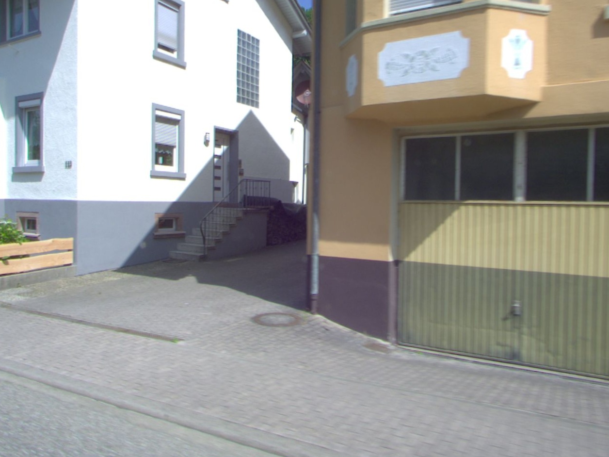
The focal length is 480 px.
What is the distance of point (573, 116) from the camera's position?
5.47 m

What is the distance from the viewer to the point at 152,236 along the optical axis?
12.1 m

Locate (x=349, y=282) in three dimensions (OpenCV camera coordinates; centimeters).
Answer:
(65, 74, 688)

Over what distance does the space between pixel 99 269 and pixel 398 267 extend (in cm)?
727

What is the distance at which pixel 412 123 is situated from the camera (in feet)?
20.8

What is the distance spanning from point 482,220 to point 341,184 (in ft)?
6.45

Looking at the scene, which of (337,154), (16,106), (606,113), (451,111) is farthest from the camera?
(16,106)

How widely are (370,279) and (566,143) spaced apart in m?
2.91

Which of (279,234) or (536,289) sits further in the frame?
(279,234)

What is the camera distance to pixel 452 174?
640 centimetres

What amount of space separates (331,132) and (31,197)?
819 cm

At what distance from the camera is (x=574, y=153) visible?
225 inches

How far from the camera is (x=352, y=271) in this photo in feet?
22.5

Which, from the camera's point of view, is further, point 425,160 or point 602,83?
point 425,160

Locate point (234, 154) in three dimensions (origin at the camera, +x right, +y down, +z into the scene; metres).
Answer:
(-2.23, -2.28, 15.15)

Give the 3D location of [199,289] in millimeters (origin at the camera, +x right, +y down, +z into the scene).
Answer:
(-1998, 1110, 8977)

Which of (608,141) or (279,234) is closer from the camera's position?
(608,141)

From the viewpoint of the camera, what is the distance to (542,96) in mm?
5548

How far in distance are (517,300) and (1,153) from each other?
1202 centimetres

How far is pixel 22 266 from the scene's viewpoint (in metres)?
9.31

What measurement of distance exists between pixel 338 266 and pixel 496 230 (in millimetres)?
2178

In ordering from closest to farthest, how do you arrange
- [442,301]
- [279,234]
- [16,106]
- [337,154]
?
[442,301], [337,154], [16,106], [279,234]

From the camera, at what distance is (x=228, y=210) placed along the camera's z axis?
1379 cm
